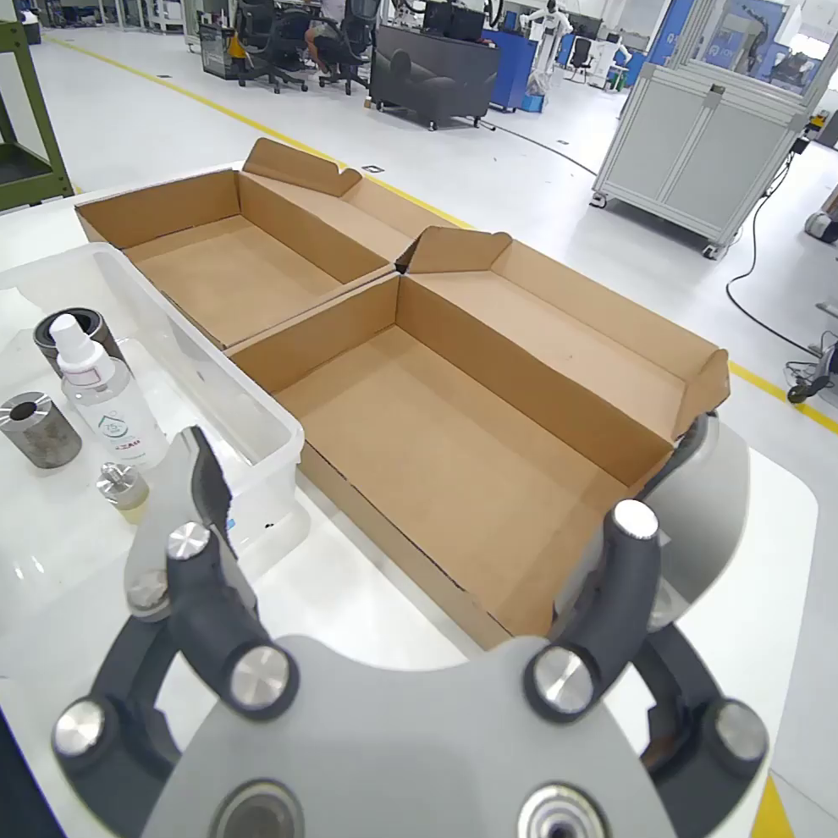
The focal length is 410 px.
The real-world length of the metal cylinder near 27,418 comes to approximately 6.2 centimeters.
In reality, the metal cylinder near 27,418 is 4.0 centimeters wide.
